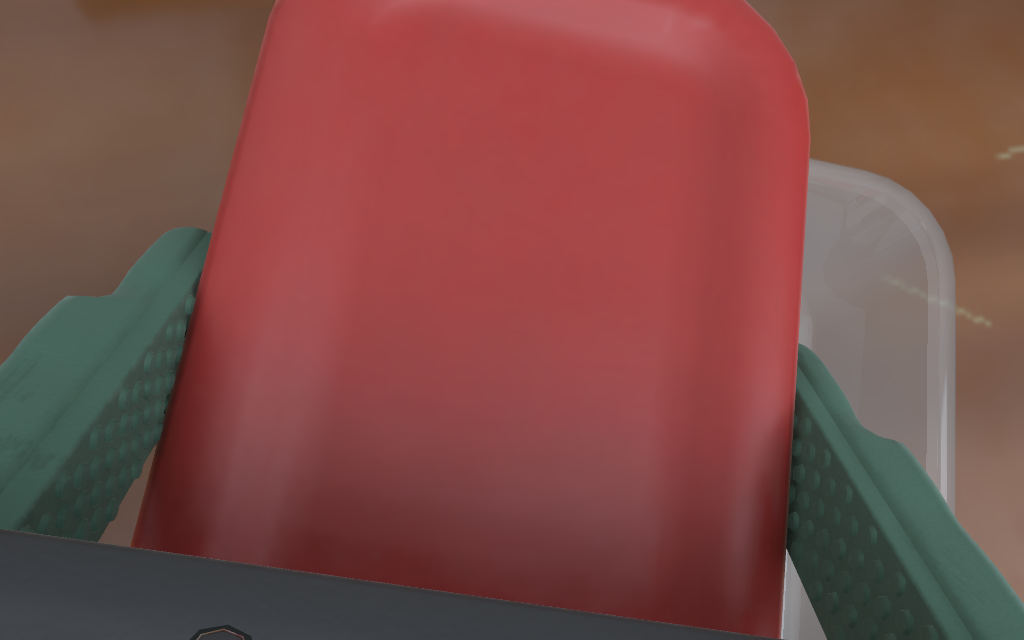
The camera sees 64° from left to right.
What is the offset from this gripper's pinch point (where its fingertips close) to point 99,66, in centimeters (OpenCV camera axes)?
(-12.4, -8.1, 10.0)

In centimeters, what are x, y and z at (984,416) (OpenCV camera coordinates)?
(15.8, 3.2, 27.4)

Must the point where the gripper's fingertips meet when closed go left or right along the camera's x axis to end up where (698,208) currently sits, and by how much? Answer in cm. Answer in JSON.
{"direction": "right", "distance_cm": 3.6}

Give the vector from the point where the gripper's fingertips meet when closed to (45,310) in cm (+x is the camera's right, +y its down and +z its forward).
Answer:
(-13.0, -0.5, 8.1)

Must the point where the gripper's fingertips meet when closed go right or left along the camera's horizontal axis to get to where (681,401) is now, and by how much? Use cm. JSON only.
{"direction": "right", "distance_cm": 3.1}

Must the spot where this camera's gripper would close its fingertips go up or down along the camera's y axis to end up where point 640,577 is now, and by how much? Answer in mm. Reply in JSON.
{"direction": "down", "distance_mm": 37}

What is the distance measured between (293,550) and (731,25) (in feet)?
0.385

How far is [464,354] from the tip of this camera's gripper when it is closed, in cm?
2.1

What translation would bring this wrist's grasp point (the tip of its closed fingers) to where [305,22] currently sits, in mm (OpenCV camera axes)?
(-32, -52, -16)

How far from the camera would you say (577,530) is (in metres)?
0.128

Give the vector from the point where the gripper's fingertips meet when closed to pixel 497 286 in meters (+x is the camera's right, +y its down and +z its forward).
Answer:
(0.000, -0.008, -0.017)

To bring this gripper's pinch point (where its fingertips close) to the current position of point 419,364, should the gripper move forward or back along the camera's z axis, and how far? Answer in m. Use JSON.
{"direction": "back", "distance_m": 0.022}

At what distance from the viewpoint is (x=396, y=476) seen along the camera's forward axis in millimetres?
126

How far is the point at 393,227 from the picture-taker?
5.32 inches

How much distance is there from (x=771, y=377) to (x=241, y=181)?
91mm

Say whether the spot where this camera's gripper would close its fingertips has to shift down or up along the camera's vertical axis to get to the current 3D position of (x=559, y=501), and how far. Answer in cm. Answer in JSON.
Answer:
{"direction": "down", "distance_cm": 2.6}

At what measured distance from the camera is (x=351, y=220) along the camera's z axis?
0.134 metres

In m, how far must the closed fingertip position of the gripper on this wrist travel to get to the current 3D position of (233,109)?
0.150

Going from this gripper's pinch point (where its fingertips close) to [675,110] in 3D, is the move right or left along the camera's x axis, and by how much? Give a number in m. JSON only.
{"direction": "right", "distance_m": 0.032}

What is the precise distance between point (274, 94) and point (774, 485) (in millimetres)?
102
